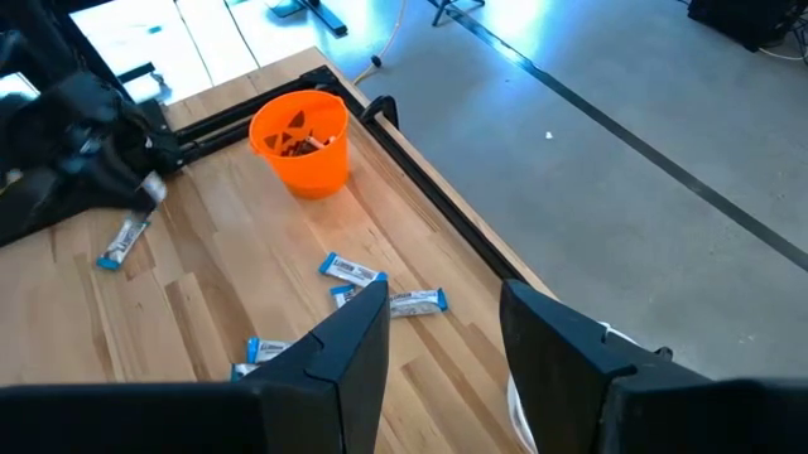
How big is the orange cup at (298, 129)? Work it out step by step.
Actual size ≈ 16.8 cm
Edge pixels: (298, 91), (298, 196)
Apparent size = 196 - 91 = 105 px
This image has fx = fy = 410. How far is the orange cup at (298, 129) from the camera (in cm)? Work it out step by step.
Depth = focal length × actual size / apparent size = 410 × 16.8 / 105 = 65.6 cm
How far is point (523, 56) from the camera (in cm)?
228.5
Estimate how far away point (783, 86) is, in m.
2.054
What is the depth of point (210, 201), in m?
0.678
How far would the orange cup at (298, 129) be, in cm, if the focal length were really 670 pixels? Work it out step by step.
Depth = focal length × actual size / apparent size = 670 × 16.8 / 105 = 107.2 cm
